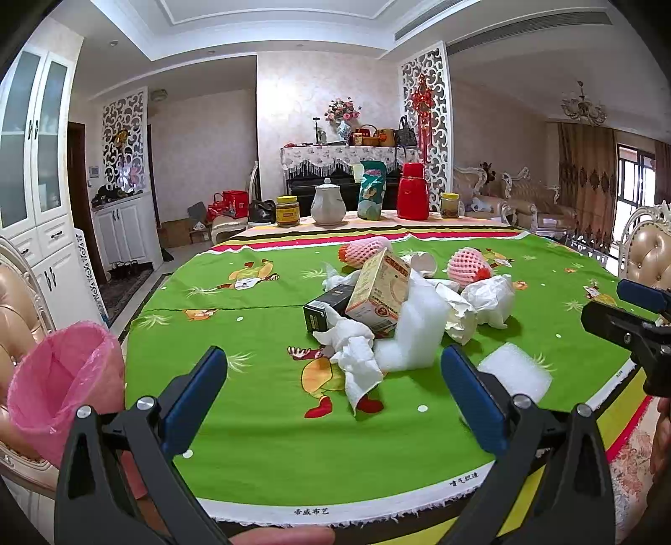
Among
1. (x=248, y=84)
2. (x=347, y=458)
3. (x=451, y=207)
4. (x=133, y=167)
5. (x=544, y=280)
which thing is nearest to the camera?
(x=347, y=458)

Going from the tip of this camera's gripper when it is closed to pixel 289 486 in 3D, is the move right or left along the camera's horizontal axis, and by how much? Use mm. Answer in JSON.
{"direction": "left", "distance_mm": 34}

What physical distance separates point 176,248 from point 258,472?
413.6 cm

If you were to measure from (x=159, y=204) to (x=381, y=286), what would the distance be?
172.68 inches

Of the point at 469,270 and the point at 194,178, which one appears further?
the point at 194,178

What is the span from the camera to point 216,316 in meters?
0.379

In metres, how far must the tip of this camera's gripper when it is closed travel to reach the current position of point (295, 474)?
0.128

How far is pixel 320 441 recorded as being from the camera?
0.189 meters

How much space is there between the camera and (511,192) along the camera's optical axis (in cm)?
331.1

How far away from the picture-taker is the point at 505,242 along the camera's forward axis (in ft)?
2.308

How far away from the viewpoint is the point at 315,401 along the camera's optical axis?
0.233 meters

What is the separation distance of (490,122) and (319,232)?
4052 millimetres

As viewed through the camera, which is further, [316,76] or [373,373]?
[316,76]

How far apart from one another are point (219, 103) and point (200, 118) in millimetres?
366

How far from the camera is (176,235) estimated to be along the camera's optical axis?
353.2cm

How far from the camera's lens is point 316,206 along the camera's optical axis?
89.0cm

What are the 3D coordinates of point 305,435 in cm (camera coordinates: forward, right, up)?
(19.4, -2.5, -13.9)

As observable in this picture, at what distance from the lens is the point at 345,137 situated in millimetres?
2554

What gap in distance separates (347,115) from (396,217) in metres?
2.066

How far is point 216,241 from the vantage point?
107.89 inches

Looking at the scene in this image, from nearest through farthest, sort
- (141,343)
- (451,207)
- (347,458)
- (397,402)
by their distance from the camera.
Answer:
1. (347,458)
2. (397,402)
3. (141,343)
4. (451,207)

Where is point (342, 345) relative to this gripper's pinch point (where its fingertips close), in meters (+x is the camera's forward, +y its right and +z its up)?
(0.128, 0.008, -0.036)

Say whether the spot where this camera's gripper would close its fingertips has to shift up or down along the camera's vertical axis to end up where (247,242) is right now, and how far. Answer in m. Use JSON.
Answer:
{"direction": "up", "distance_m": 0.136}

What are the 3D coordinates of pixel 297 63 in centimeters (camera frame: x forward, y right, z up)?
(221.0, -42.8, 245.4)

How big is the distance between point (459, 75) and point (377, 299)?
13.839 feet

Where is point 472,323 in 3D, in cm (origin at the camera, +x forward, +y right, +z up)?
(29.3, 17.6, -6.1)

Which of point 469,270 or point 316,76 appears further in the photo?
point 316,76
